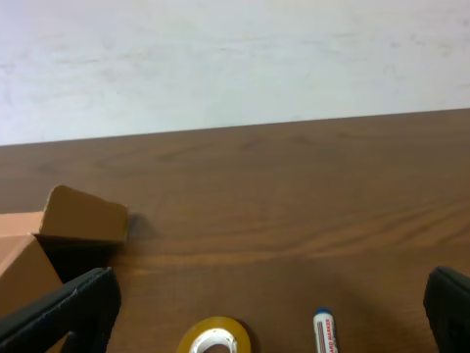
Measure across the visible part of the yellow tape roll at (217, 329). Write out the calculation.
True span ≈ 4.6 cm
Opposite edges: (185, 334), (247, 334)
Span in pixels = 247 − 185 = 62 px
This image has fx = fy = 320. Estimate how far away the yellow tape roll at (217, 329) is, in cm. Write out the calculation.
Depth = focal length × true span / span in pixels = 320 × 4.6 / 62 = 23.7 cm
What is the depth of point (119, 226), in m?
0.34
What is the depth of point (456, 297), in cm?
7.9
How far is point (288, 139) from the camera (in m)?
0.55
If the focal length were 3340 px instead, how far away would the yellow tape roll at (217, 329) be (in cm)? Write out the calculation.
Depth = focal length × true span / span in pixels = 3340 × 4.6 / 62 = 247.8 cm
